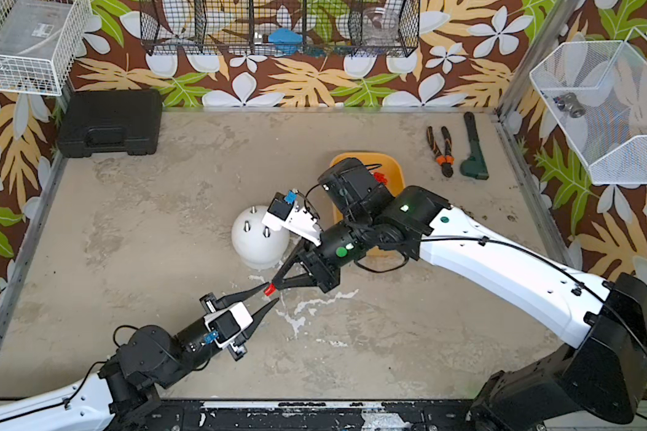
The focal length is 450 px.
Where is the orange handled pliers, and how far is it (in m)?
(446, 161), 1.107 m
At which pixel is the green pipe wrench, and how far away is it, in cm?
(475, 166), 110.2 cm
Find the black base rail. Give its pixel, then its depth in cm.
(442, 427), 75.6 cm
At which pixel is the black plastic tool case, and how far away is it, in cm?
(115, 121), 120.6 cm
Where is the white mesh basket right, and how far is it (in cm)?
(592, 88), 91.6 cm
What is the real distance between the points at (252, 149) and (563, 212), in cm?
74.6
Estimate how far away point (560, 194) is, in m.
1.050
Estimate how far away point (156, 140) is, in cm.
115.0
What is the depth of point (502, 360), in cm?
83.2
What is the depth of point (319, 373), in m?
0.816
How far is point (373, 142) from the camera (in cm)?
116.7
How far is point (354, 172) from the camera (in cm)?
60.1
